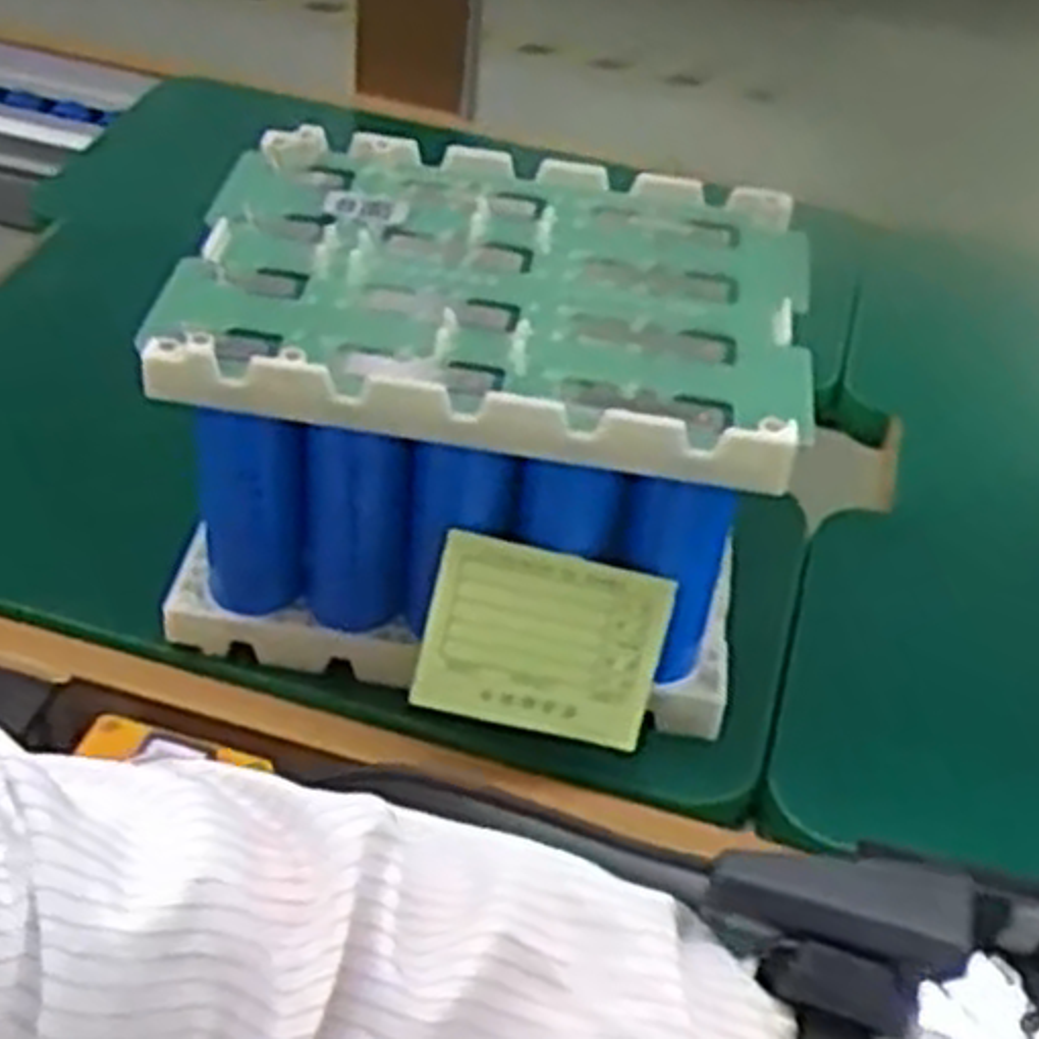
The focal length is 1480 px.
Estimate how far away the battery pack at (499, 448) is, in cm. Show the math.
Edge pixels: (141, 385), (815, 385)
Actual span ≈ 28.5 cm
Span in the image = 815 - 141 = 674 px
Distance = focal length * actual span / span in the image = 1480 * 28.5 / 674 = 62.6 cm
